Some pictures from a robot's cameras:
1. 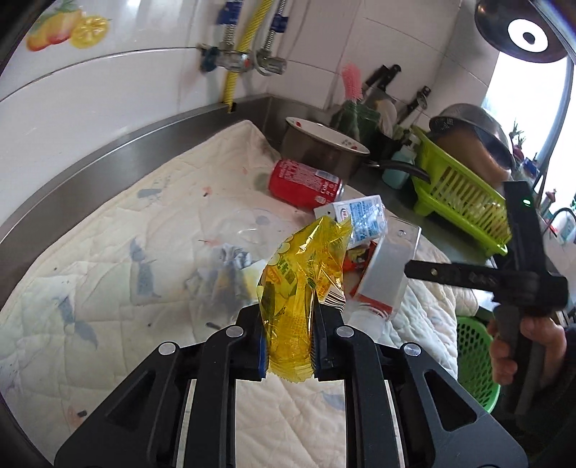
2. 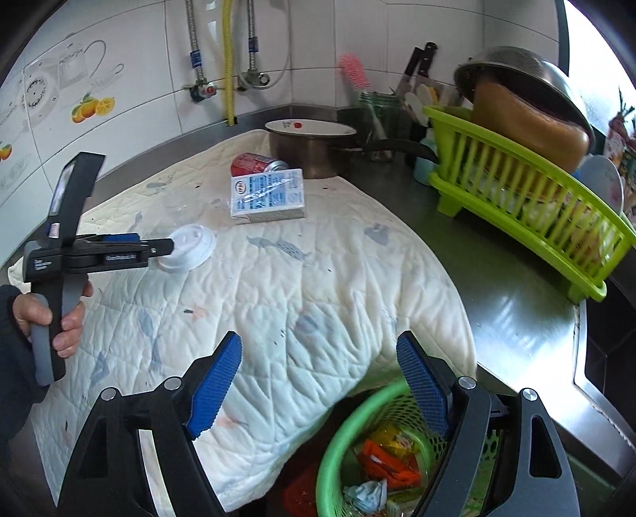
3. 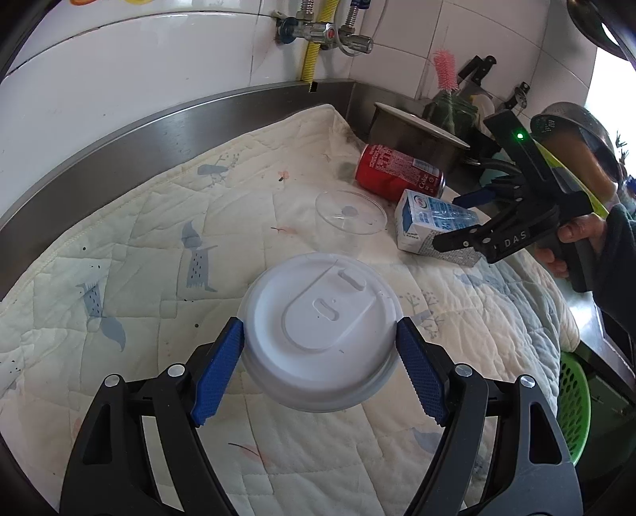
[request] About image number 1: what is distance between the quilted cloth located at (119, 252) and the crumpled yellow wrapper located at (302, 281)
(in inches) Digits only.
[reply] 9.4
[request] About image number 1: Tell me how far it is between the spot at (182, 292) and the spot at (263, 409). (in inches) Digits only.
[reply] 5.6
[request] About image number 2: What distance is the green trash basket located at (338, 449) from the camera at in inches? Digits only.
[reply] 8.2
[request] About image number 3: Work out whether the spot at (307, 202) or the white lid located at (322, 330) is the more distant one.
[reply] spot at (307, 202)
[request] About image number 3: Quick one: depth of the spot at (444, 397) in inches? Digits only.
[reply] 2.5
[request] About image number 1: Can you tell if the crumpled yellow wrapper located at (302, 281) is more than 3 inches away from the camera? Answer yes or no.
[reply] Yes.
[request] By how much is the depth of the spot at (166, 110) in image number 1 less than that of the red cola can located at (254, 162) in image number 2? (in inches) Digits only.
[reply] 5.1
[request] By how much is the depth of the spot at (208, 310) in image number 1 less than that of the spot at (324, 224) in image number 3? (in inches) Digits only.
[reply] 2.3
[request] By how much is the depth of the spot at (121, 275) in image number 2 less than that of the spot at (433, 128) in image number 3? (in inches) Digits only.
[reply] 4.9
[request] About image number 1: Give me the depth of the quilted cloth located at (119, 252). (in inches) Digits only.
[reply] 8.2
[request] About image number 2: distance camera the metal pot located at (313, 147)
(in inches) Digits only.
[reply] 15.6
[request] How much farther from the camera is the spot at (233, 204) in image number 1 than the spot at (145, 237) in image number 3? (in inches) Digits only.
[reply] 5.4
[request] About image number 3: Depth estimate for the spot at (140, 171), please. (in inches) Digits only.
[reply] 6.6
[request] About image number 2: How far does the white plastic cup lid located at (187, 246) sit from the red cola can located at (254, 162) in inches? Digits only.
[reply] 7.1
